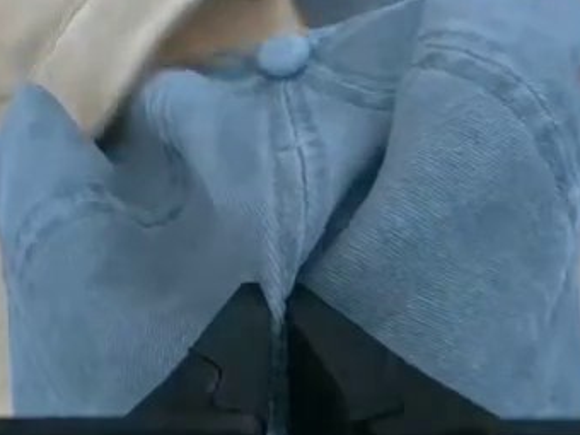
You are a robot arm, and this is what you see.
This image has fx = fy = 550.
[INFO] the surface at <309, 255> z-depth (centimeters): 11
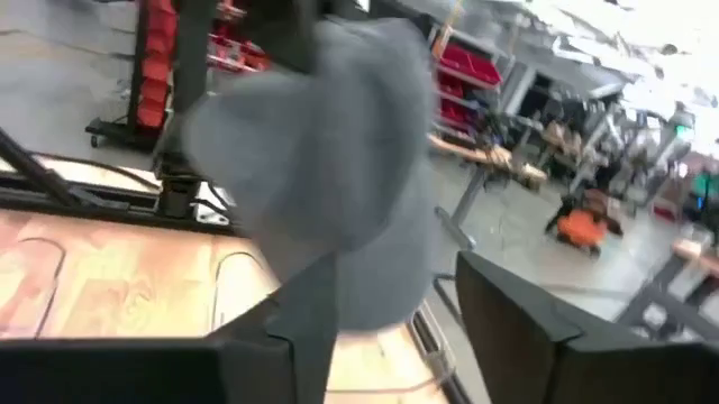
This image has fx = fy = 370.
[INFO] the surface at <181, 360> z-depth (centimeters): 3
